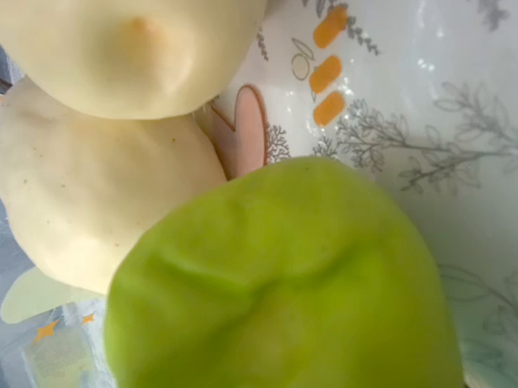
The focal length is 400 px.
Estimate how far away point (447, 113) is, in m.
0.090
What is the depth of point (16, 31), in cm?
8.2
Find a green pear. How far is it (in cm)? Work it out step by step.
Pixel: (281, 341)
Edges: (108, 360), (453, 323)
Span in pixels = √((453 - 108)² + (360 - 323)²) = 347 px
True span ≈ 6.5 cm
Depth = focal length × true span / span in pixels = 400 × 6.5 / 347 = 7.5 cm
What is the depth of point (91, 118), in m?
0.114
